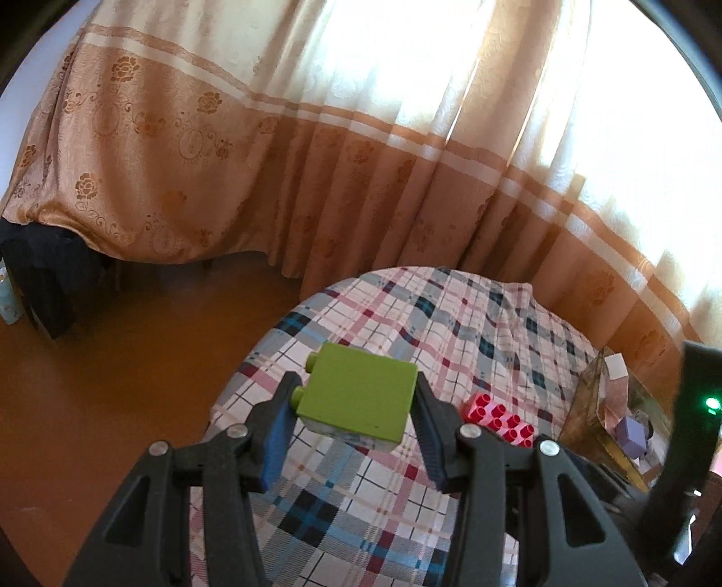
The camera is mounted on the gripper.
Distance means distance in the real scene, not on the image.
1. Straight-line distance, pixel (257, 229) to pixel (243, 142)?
41 centimeters
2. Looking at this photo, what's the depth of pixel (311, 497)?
11 centimeters
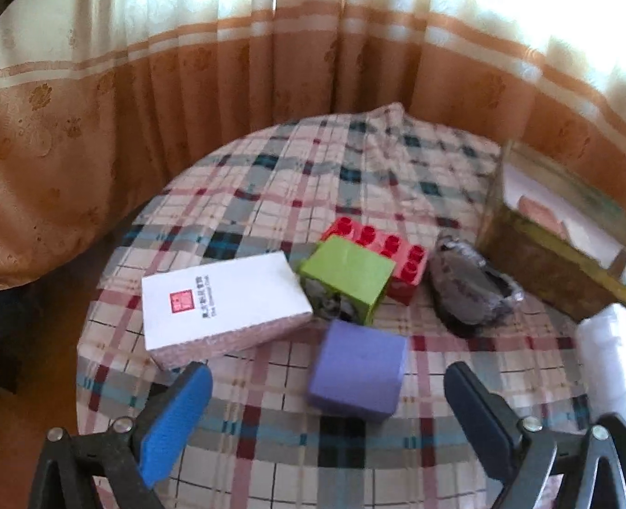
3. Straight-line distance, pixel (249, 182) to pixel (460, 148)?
27 centimeters
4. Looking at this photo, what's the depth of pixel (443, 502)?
8 centimeters
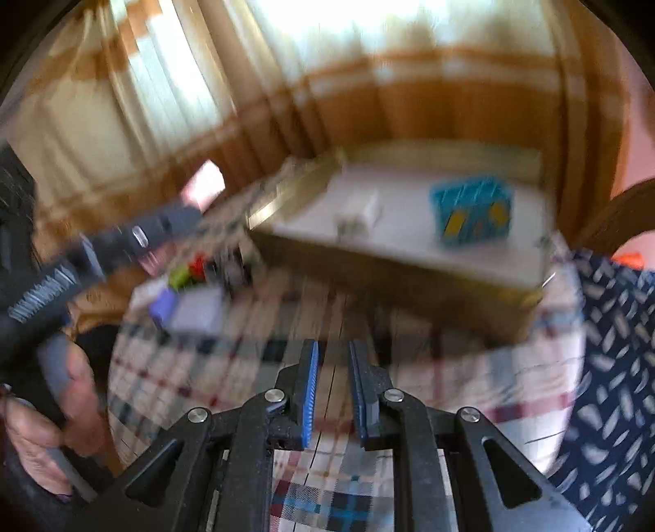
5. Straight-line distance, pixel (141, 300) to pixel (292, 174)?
35 centimeters
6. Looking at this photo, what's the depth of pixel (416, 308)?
16 centimeters
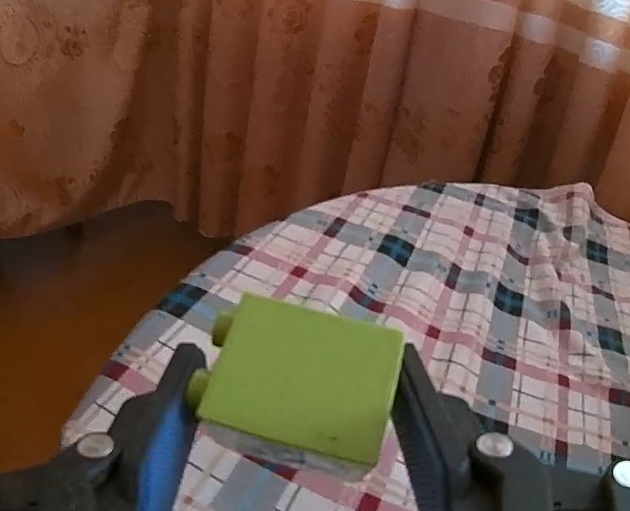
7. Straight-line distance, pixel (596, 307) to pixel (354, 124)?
53 centimeters
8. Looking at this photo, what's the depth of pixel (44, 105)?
83 centimeters
